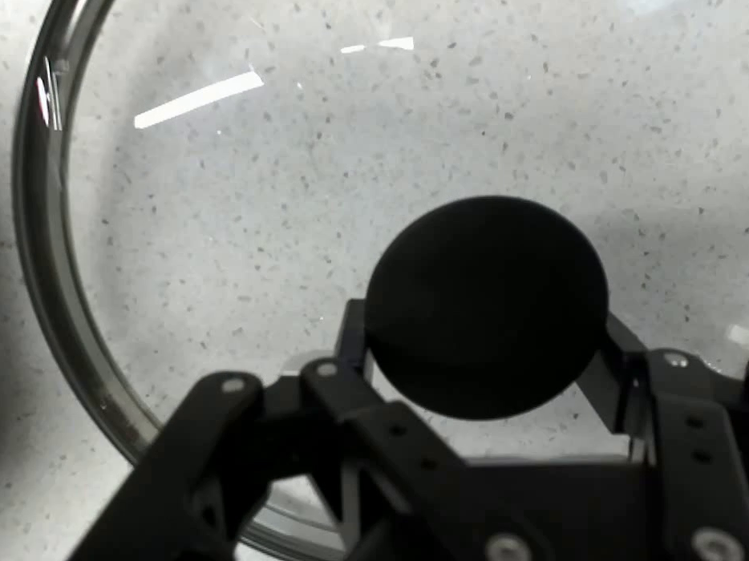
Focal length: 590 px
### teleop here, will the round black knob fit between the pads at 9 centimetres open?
yes

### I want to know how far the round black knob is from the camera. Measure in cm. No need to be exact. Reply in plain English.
The distance from the camera to the round black knob is 14 centimetres.

